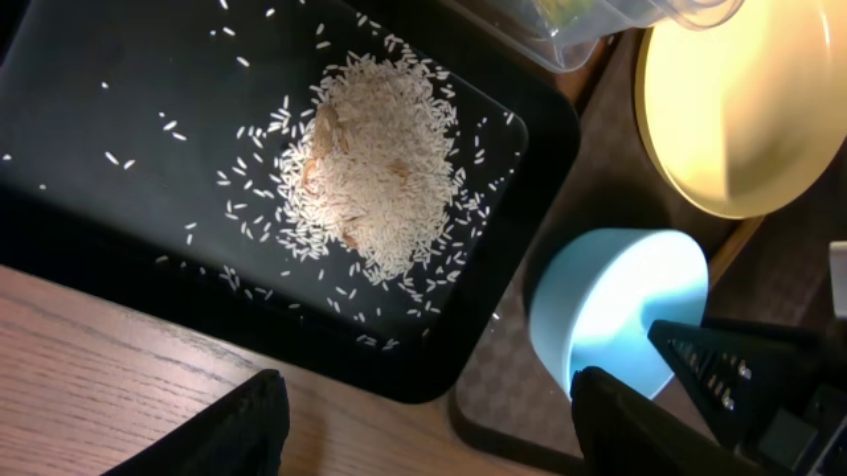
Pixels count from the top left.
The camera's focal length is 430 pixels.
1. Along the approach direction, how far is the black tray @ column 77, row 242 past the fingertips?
Something like 11.8 centimetres.
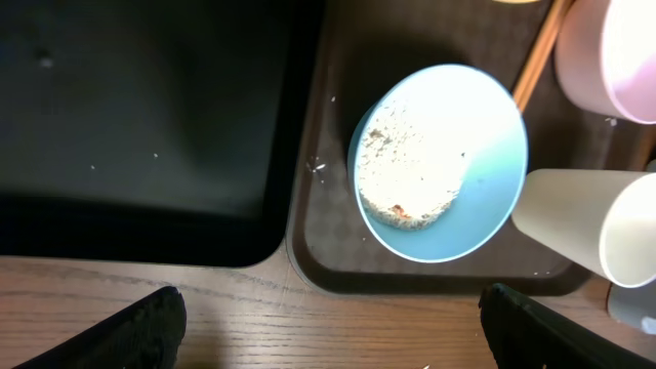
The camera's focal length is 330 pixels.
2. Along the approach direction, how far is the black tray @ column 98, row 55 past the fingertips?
Something like 12.1 centimetres.
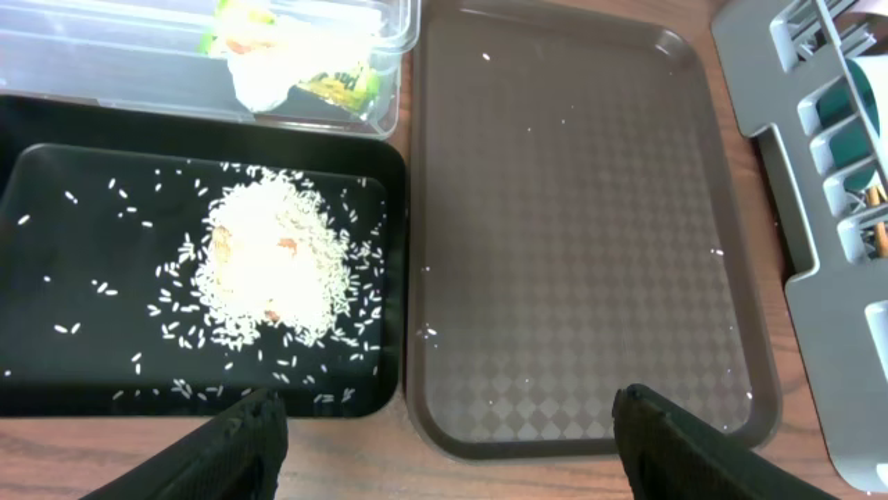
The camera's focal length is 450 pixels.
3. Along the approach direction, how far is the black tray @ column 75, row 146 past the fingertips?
Something like 24.1 centimetres.
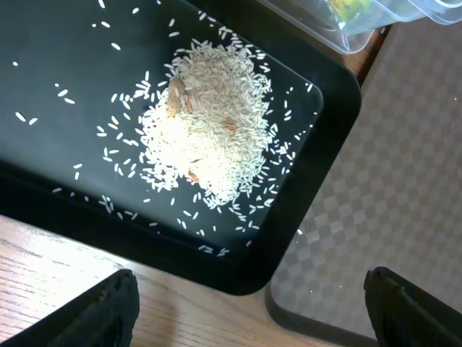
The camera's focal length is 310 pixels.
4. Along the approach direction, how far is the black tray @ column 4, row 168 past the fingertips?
Something like 12.2 centimetres.
